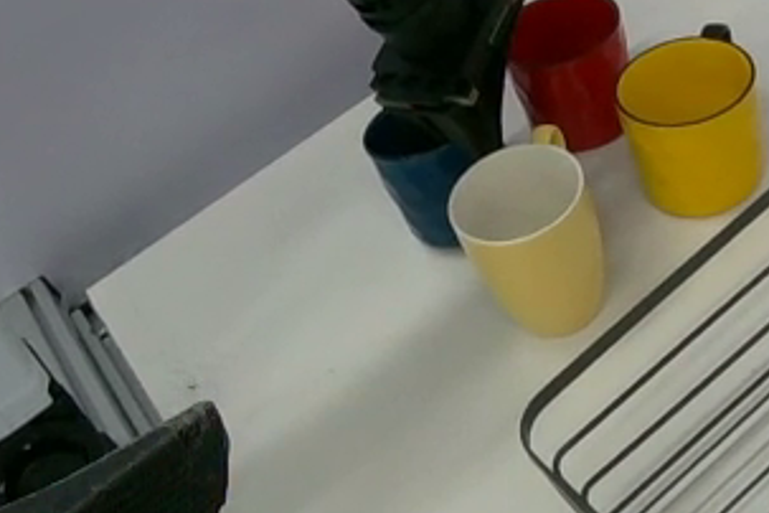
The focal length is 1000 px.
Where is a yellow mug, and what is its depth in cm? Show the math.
Pixel: (676, 140)
Endpoints: (670, 41), (726, 210)
Apparent size = sqrt((726 - 670)**2 + (210 - 41)**2) = 178 px
Actual size ~ 11.7 cm
Depth = focal length * actual size / apparent size = 1000 * 11.7 / 178 = 65.7 cm
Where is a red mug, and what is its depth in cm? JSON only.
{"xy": [559, 46], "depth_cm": 74.2}
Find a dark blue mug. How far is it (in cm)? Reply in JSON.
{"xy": [417, 166], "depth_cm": 62.9}
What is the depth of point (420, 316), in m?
0.666
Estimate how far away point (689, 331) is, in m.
0.595
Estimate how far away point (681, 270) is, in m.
0.627
